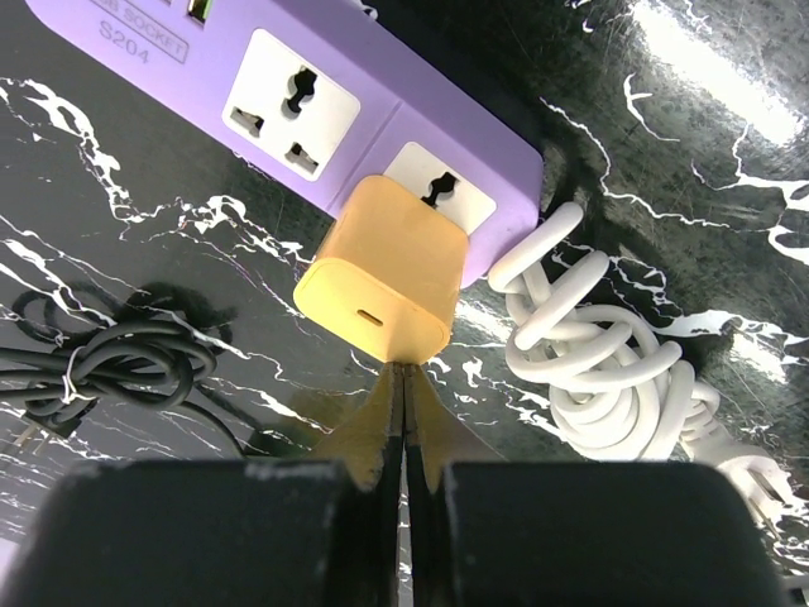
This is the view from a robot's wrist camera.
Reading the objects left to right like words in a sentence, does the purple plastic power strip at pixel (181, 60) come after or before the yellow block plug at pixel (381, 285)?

before

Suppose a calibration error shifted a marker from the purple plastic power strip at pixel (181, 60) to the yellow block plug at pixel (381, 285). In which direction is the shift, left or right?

right

